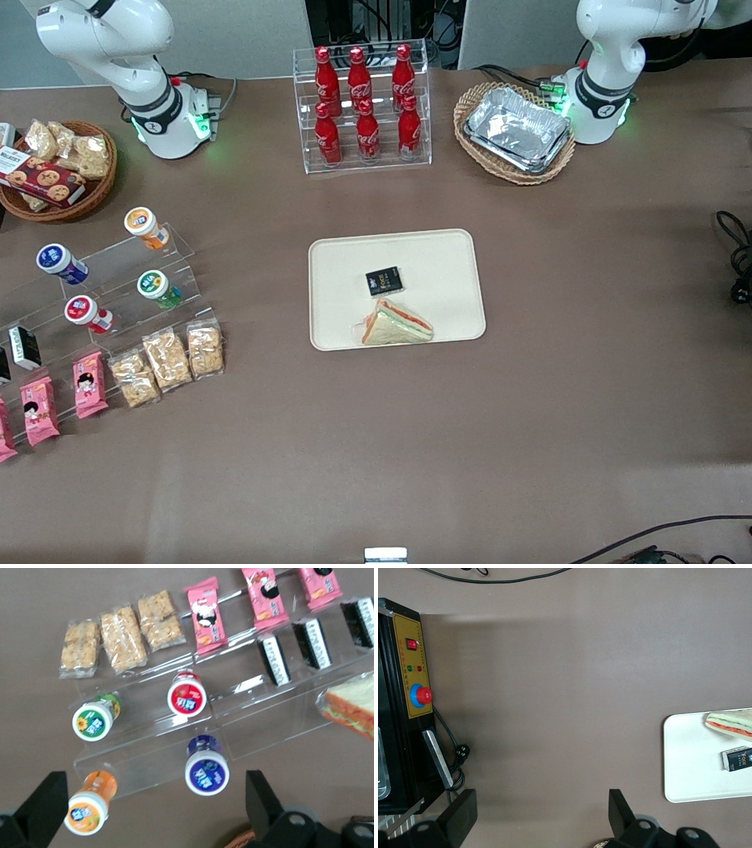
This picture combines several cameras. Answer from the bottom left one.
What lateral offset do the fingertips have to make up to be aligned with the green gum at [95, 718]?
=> 11.3 centimetres to the left
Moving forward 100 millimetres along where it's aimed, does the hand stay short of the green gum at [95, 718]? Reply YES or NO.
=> YES
